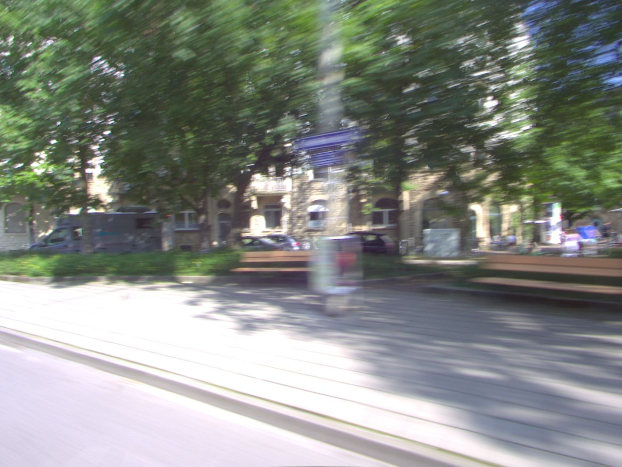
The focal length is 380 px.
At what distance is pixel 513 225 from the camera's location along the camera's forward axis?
27900mm

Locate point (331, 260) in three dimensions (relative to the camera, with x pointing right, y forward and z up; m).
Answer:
(0.32, 5.88, -0.40)

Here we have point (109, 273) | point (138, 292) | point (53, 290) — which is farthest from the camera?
point (109, 273)

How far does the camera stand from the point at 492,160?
10344 mm

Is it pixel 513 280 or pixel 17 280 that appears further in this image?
pixel 17 280

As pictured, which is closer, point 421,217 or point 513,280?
point 513,280

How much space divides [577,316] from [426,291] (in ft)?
8.56

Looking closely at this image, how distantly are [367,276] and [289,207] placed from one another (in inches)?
797

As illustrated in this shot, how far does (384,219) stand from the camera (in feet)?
106

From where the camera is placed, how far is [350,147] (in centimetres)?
582

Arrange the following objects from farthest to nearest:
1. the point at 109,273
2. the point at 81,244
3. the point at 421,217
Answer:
1. the point at 421,217
2. the point at 81,244
3. the point at 109,273

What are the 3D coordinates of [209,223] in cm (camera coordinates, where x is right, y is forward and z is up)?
(-775, 2935, 69)

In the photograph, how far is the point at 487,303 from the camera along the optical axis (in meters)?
6.84

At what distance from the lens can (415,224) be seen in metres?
26.0

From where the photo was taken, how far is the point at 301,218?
2880 centimetres

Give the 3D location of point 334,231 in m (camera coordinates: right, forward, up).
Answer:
(0.37, 6.08, 0.03)

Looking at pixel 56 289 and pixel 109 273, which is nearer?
pixel 56 289

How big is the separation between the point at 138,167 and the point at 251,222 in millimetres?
14475

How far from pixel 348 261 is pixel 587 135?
5.88 metres

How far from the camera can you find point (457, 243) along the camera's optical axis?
2077 centimetres

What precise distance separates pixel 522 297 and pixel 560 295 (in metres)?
0.58

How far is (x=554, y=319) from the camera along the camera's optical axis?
5.63 metres

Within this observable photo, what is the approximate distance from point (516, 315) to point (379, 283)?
3.63 m
